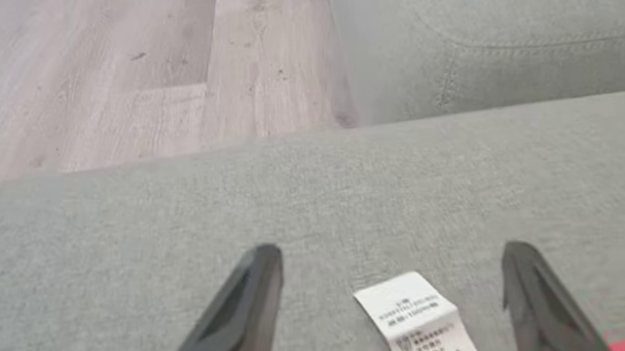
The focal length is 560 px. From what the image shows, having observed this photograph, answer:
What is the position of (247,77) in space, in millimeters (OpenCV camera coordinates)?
(-120, -187, 1117)

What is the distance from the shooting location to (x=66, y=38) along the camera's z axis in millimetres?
1323

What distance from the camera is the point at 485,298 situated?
18.8 cm

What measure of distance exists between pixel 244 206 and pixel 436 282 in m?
0.098

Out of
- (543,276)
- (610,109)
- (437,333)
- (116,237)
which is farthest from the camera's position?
(610,109)

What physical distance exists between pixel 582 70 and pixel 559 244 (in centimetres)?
28.3

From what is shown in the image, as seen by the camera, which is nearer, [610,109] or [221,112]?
[610,109]

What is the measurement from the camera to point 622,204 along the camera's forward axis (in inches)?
8.58

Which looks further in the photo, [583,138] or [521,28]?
[521,28]

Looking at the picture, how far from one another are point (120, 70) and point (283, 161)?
3.219ft

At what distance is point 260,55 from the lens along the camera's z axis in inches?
46.48

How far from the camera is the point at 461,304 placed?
0.619 feet

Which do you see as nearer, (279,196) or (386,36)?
(279,196)

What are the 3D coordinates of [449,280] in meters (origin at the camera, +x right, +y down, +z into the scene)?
(0.050, 0.038, 0.198)

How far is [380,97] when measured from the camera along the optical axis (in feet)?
1.774

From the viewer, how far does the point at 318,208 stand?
0.246m

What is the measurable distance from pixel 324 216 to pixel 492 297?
3.19 inches

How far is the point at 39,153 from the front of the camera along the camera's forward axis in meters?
0.982

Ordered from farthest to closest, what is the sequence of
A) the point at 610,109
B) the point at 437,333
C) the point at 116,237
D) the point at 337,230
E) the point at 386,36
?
the point at 386,36, the point at 610,109, the point at 116,237, the point at 337,230, the point at 437,333

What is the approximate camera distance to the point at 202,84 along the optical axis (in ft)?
3.643

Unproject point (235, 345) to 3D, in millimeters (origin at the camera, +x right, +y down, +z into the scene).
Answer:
(-11, 24, 81)

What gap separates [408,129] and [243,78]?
2.779ft

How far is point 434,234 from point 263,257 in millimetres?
132
